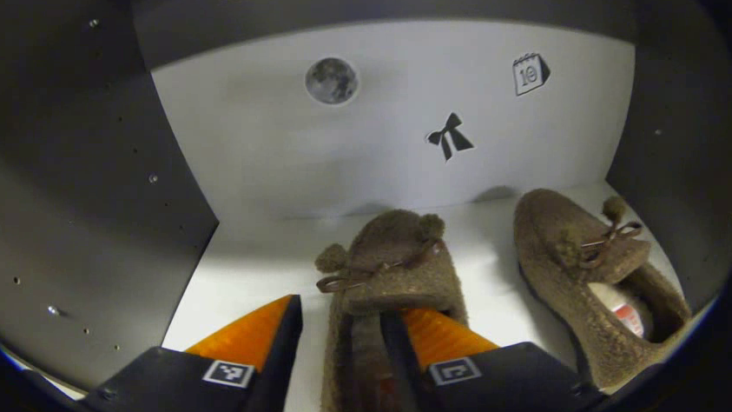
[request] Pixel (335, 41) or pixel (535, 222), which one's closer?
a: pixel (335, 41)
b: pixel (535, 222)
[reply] a
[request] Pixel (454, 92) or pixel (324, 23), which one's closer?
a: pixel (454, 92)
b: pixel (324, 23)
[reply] b
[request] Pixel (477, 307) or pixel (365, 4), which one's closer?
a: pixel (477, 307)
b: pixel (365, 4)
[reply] b
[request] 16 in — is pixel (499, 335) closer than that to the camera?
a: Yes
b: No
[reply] a
